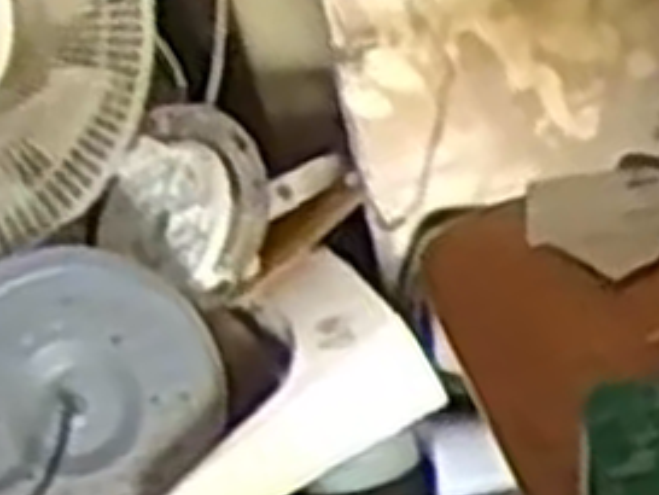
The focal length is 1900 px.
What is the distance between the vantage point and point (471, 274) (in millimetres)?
876

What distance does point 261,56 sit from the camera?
1.53 metres

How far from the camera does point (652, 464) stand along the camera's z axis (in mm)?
650

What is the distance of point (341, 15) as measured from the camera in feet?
4.17

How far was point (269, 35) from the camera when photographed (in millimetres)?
1508

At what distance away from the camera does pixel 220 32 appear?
151.0 centimetres

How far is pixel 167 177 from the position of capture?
1344mm

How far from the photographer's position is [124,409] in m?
1.30

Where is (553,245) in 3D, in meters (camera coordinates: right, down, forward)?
(0.102, -0.001, 0.858)

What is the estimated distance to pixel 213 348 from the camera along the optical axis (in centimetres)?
128.5

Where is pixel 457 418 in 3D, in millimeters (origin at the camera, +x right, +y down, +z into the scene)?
(89, 119, 1317)

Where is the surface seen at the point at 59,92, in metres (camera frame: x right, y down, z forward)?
(-0.179, -0.103, 1.308)
